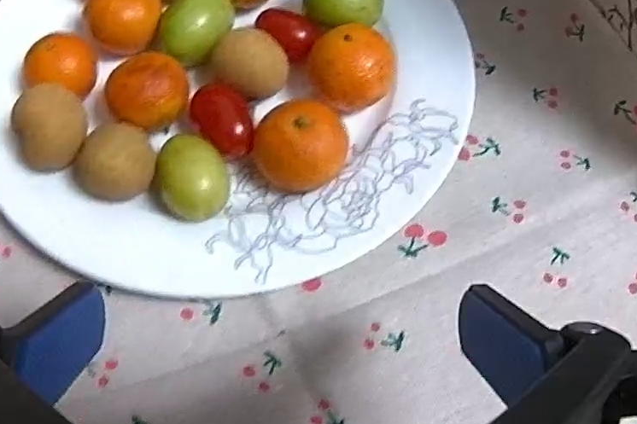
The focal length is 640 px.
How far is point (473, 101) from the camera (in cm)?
25.2
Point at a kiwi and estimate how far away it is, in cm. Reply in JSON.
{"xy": [116, 164], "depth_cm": 20.5}
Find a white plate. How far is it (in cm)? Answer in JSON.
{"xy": [272, 241], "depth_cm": 20.7}
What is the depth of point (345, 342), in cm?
19.7
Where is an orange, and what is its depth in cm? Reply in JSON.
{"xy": [300, 144], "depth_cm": 20.8}
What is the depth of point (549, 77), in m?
0.255
